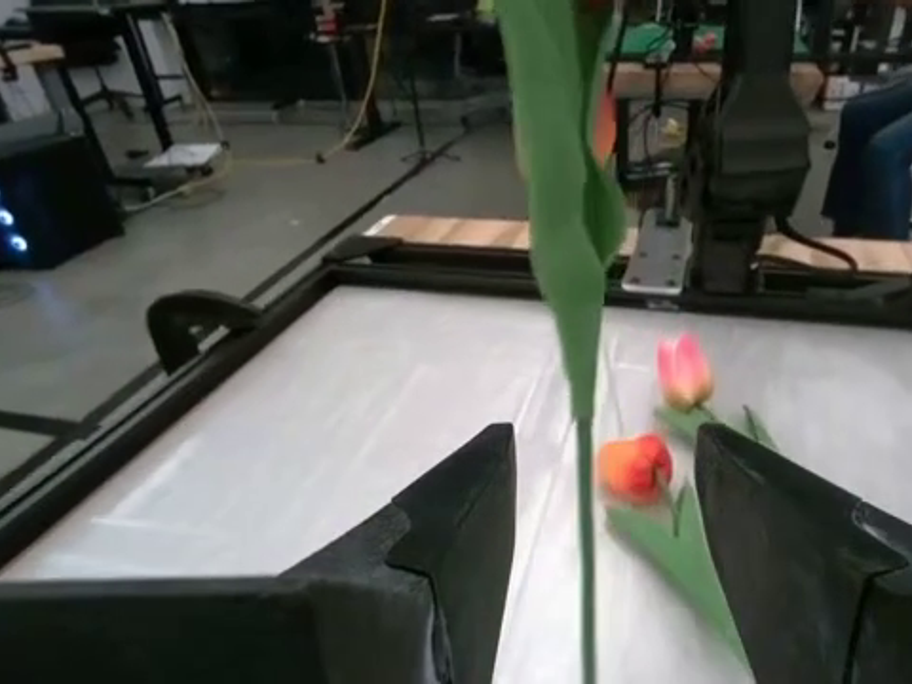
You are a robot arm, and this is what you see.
(1) Planning a pinch grasp: is the flower at (684, 371) narrower than the 1 cm finger gap?
Solution: No.
(2) Hey, how wide's the orange tulip at (633, 458)? (Unit: centimetres) Roughly is fine. Use a full sentence.
Solution: The orange tulip at (633, 458) is approximately 4 cm in width.
(3) At what distance from the camera does the green stem at (591, 639) appear? (Unit: centimetres) Roughly is fine. Use a full sentence.
Solution: The camera sees the green stem at (591, 639) at a depth of 27 cm.
